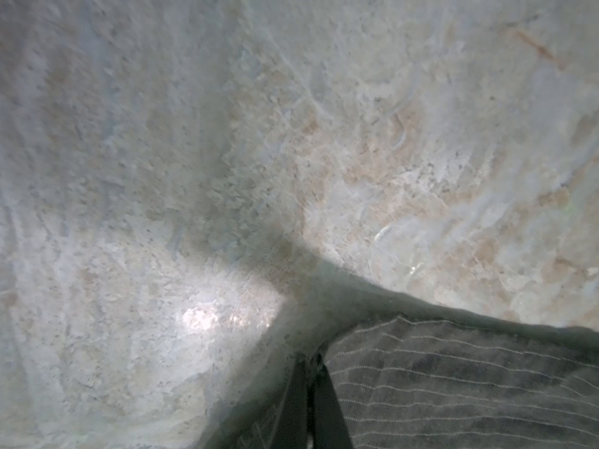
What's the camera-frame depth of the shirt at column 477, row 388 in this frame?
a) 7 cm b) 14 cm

b

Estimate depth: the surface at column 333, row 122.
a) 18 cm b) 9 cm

b

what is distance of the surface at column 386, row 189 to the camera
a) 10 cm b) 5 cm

a

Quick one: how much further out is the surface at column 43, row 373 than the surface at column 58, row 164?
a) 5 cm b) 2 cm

b

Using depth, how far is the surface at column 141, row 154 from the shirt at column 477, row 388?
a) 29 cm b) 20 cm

b

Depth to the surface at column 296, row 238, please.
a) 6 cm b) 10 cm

b

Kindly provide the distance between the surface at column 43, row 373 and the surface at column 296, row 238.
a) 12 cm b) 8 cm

a

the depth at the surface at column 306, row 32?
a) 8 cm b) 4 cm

a

